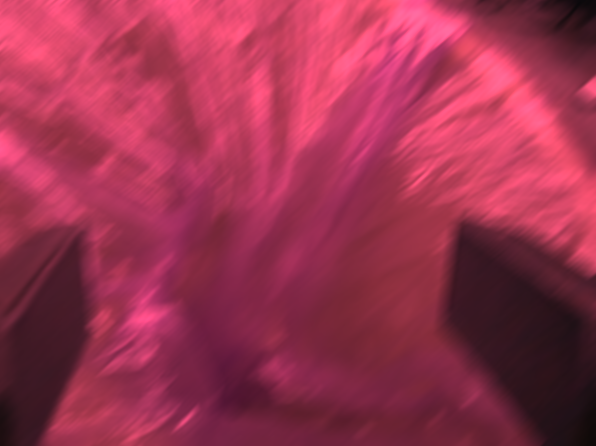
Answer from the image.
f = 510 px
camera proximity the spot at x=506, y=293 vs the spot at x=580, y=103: the spot at x=506, y=293
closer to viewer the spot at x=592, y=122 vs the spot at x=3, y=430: the spot at x=3, y=430
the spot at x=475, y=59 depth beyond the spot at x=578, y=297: 0.10 metres
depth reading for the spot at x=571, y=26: 1.74 metres
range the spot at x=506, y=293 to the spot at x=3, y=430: 0.08 metres
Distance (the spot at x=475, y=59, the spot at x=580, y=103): 1.58 metres
